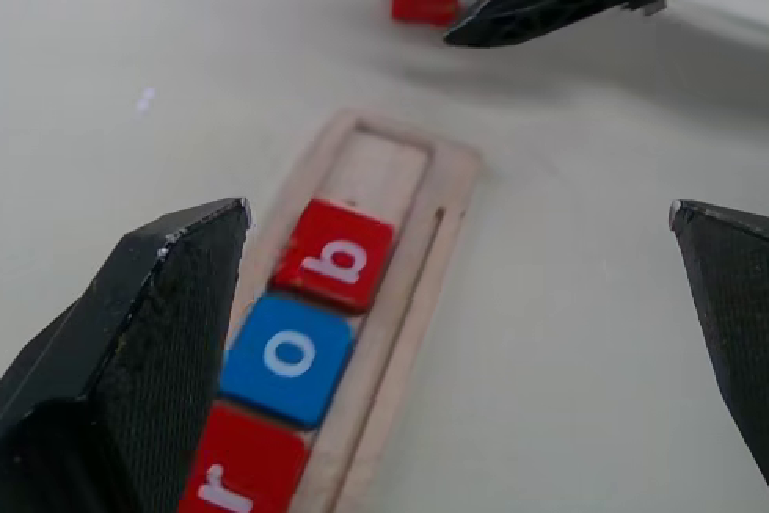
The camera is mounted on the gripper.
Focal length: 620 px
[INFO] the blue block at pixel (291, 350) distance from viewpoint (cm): 17.8
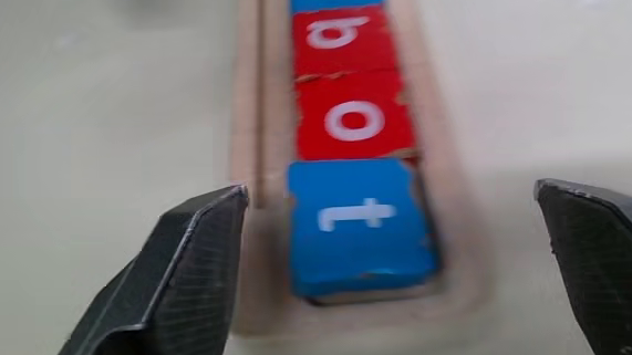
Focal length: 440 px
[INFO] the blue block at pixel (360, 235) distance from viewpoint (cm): 9.7
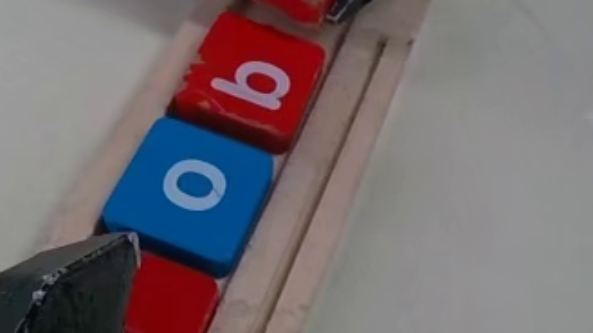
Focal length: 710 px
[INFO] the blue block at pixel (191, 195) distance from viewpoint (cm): 16.2
